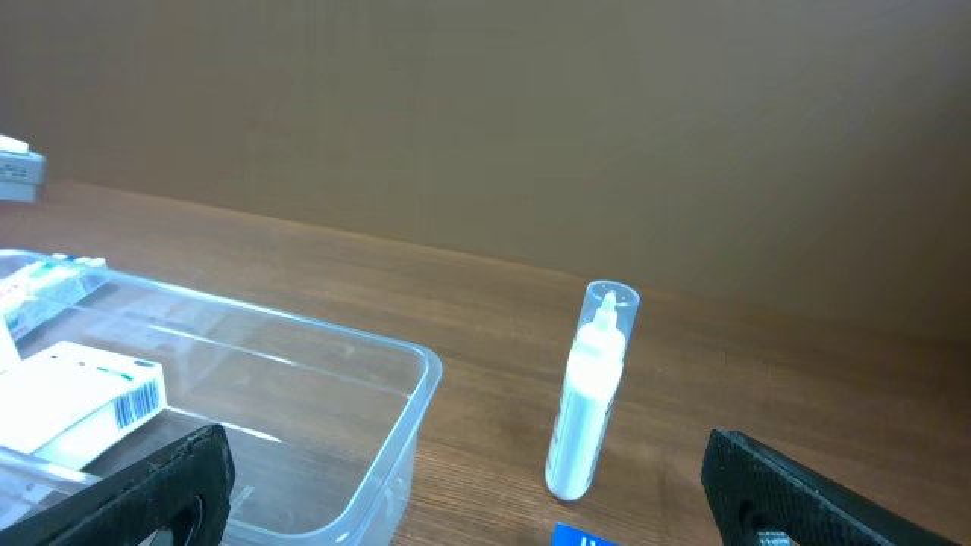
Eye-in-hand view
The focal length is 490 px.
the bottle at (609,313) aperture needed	3 cm
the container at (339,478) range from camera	30 cm
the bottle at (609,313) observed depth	27 cm
